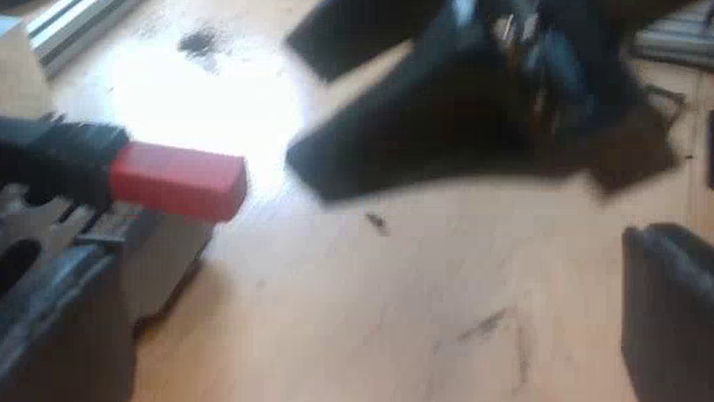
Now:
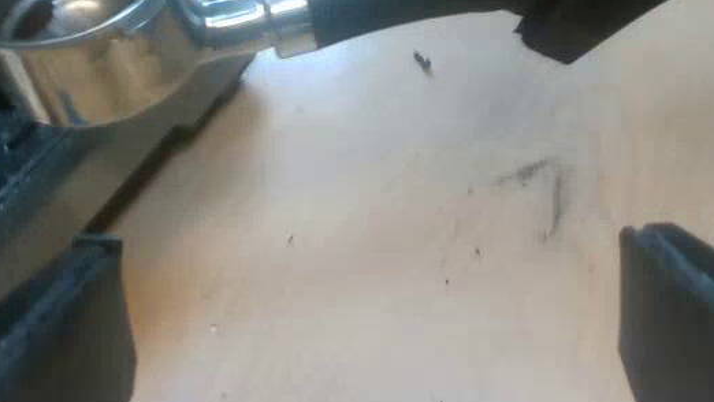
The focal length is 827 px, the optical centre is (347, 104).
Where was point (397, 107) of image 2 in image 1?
[356, 270]
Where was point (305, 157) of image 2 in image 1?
[272, 333]
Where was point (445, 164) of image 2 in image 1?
[408, 325]
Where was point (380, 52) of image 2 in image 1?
[335, 216]
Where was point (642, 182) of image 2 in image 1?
[596, 323]
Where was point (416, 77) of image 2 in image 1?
[372, 239]
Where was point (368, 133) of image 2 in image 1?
[331, 300]
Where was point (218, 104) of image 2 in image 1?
[181, 287]
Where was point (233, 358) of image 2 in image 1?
out of view
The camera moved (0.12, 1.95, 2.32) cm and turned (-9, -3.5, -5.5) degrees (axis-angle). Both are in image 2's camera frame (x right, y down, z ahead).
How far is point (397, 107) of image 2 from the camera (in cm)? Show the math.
Same point in image 1: (356, 270)
Lens distortion: small
Corrected for the turn = (356, 270) rotated by (9, 3.5, 5.5) degrees = (396, 141)
Shift in y = 141 − 107 = 34 px
Pixels from centre = 141 − 104 = 37 px
Depth = (focal length × move down − pixels from centre × move ahead) ÷ shift = (827 × 1.95 − 37 × 2.32) ÷ 34 = (1612.65 − 85.84) ÷ 34 = 1526.81 ÷ 34 = 44.9 cm
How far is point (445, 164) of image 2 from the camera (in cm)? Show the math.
Same point in image 1: (408, 325)
Lens distortion: small
Corrected for the turn = (408, 325) rotated by (9, 3.5, 5.5) degrees = (442, 198)
Shift in y = 198 − 164 = 34 px
Pixels from centre = 198 − 104 = 94 px
Depth = (focal length × move down − pixels from centre × move ahead) ÷ shift = (827 × 1.95 − 94 × 2.32) ÷ 34 = (1612.65 − 218.08) ÷ 34 = 1394.57 ÷ 34 = 41.0 cm
